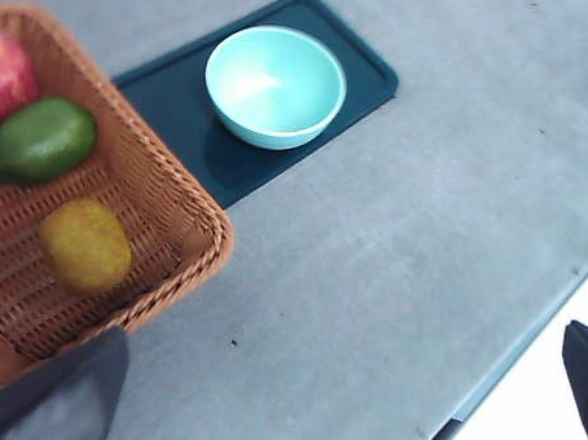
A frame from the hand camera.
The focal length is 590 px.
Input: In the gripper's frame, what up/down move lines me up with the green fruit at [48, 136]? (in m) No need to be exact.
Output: The gripper should go 0.04 meters down.
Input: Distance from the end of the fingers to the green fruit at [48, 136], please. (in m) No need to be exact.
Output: I'd put it at 0.40 meters.
